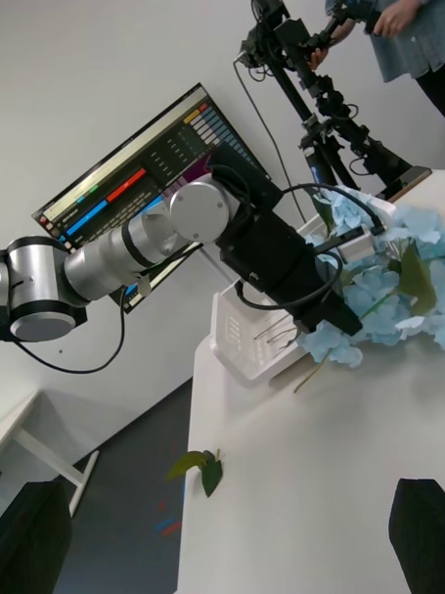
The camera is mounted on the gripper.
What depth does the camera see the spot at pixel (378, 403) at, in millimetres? 469 millimetres
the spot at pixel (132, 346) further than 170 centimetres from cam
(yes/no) Yes
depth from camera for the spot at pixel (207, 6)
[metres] 2.046 metres
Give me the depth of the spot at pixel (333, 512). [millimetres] 400 millimetres
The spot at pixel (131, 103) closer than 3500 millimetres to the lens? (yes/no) Yes
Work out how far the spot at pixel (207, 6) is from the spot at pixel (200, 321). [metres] 1.847 metres
